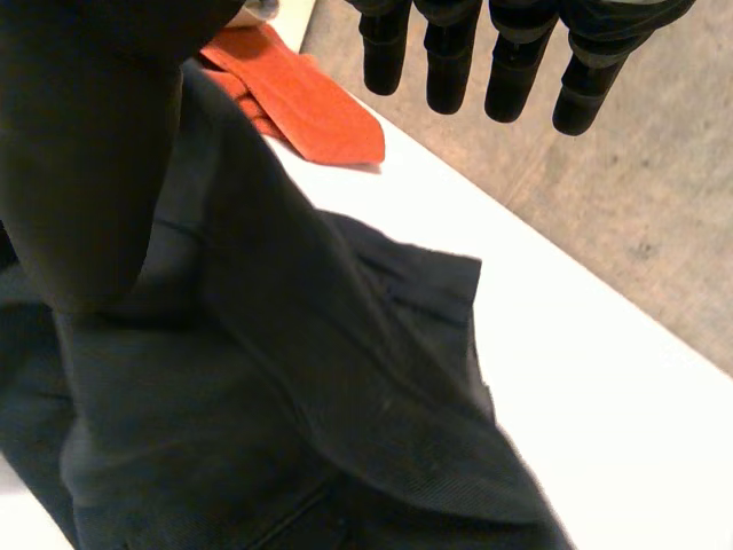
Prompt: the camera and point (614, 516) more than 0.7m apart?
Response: no

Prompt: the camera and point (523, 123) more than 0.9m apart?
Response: no

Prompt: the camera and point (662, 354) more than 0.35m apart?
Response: yes

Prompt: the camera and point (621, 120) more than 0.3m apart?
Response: yes

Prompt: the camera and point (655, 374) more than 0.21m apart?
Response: yes

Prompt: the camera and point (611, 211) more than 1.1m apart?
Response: no

